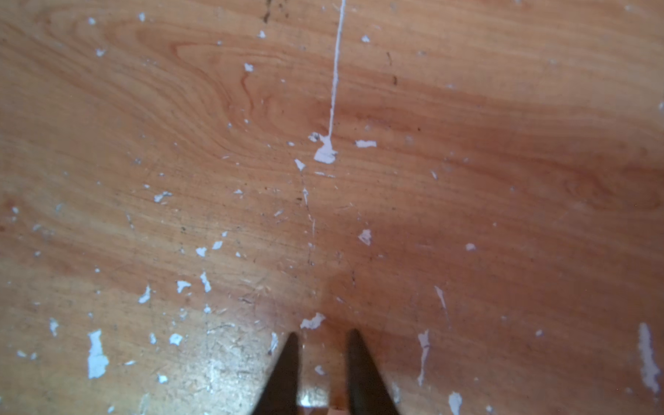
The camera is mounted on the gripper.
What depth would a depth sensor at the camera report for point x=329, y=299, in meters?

Roughly 0.119 metres.

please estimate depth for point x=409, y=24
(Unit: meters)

Roughly 0.131 metres.

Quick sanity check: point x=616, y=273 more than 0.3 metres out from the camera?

Nope.

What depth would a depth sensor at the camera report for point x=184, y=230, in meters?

Roughly 0.120 metres.

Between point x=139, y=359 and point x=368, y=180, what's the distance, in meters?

Roughly 0.134 metres.

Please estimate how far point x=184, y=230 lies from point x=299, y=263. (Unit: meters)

Roughly 0.058 metres.

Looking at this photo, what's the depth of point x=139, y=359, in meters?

Roughly 0.114 metres.

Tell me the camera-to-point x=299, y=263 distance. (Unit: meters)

Roughly 0.120 metres.

